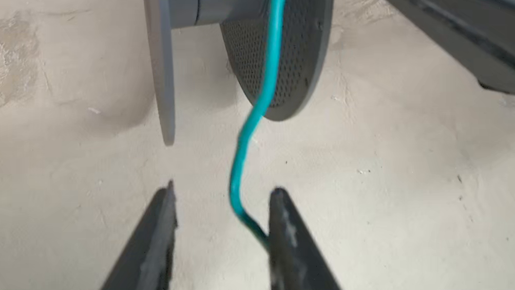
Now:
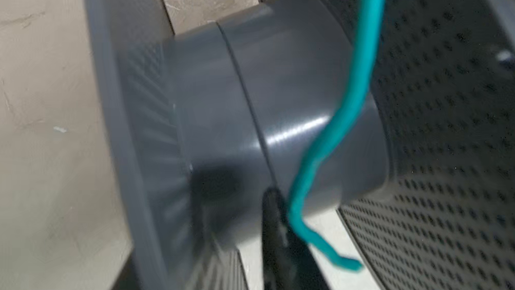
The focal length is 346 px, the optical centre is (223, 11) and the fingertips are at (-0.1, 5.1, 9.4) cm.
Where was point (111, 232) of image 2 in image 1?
[137, 209]
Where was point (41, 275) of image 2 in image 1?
[66, 242]
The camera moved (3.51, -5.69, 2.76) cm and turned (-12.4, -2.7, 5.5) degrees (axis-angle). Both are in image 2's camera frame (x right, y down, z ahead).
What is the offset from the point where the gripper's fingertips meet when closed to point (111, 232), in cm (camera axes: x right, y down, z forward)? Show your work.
In image 1: (137, 209)
Lens distortion: small
Without the rotation = (137, 209) rotated by (12.4, 2.7, -5.5) degrees = (175, 124)
Shift in y = 124 - 232 = -108 px
Pixels from centre = 124 - 11 = 113 px
Depth = (focal length × move down - pixels from centre × move ahead) / shift = (346 × (-5.69) - 113 × 2.76) / (-108) = (-1968.74 - 311.88) / (-108) = -2280.62 / (-108) = 21.1 cm
Right of the camera ≈ -6.8 cm
Down from the camera ≈ 12.6 cm
Offset = (right, down, depth) - fingertips = (-6.8, 12.6, 21.1) - (-0.1, 5.1, 9.4) = (-6.7, 7.5, 11.7) cm
Between the fingers? no
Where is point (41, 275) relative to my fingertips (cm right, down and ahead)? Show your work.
In image 1: (66, 242)
Lens distortion: small
Without the rotation = (66, 242) rotated by (12.4, 2.7, -5.5) degrees = (118, 154)
Shift in y = 154 - 275 = -121 px
Pixels from centre = 154 - 11 = 143 px
Depth = (focal length × move down - pixels from centre × move ahead) / shift = (346 × (-5.69) - 143 × 2.76) / (-121) = (-1968.74 - 394.68) / (-121) = -2363.42 / (-121) = 19.5 cm
Right of the camera ≈ -10.2 cm
Down from the camera ≈ 14.0 cm
Offset = (right, down, depth) - fingertips = (-10.2, 14.0, 19.5) - (-0.1, 5.1, 9.4) = (-10.1, 8.9, 10.1) cm
Between the fingers? no
